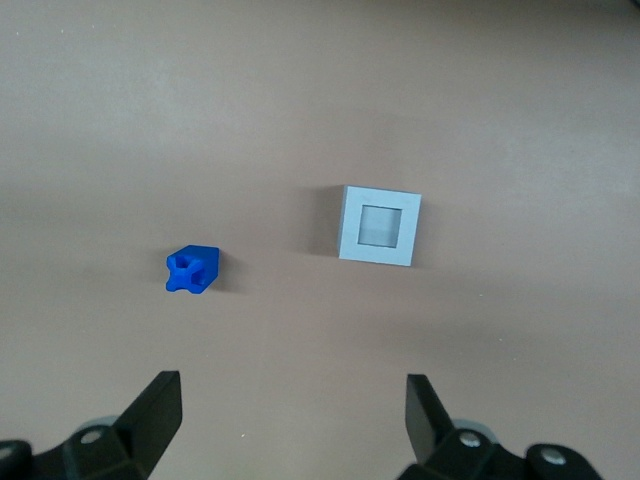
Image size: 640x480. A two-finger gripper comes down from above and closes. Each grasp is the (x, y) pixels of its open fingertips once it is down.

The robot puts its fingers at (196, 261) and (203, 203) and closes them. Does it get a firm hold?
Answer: No

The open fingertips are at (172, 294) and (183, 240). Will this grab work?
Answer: Yes

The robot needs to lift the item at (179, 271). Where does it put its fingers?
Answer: [[180, 297], [185, 241]]

